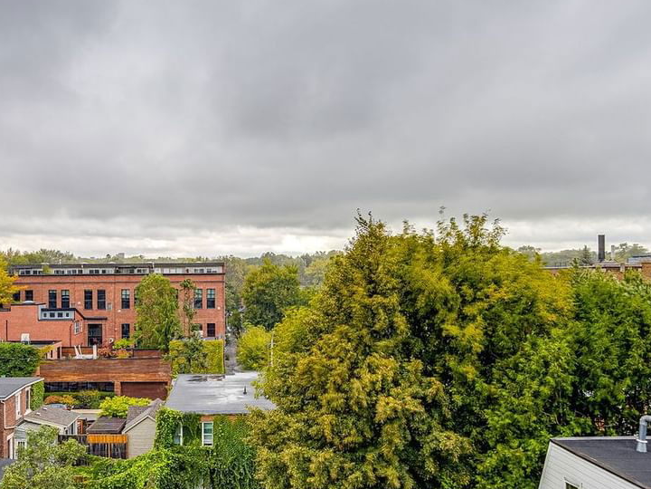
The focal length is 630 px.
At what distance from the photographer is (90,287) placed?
2533 inches

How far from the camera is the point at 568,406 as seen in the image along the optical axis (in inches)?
603

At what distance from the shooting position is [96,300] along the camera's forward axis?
2528 inches

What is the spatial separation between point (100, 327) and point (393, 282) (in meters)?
55.5

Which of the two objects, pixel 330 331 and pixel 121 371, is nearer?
pixel 330 331

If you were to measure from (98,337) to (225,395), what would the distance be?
138 ft

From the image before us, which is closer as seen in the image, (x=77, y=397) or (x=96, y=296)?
(x=77, y=397)

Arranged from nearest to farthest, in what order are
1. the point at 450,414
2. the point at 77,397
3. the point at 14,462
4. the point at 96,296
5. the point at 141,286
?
the point at 450,414, the point at 14,462, the point at 77,397, the point at 141,286, the point at 96,296

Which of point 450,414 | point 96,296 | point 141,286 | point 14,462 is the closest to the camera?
point 450,414

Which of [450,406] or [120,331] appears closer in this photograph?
[450,406]

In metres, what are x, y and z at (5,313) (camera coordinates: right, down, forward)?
(-28.35, 6.25, 52.79)

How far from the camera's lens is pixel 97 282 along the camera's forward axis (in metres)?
64.6

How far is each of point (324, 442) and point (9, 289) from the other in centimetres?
5011

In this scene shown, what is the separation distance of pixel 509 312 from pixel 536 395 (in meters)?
2.21

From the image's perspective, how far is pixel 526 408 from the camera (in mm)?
14655

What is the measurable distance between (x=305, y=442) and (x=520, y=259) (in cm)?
753

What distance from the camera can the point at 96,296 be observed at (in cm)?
6425

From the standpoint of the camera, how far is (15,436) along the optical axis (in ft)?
101

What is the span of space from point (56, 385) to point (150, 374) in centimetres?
723

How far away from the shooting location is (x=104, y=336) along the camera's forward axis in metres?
64.0

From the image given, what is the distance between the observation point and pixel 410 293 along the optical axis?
1587 cm

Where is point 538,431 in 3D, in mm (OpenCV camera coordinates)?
(4870, 4395, 14663)

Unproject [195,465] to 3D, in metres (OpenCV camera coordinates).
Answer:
(-5.07, 8.63, 23.24)
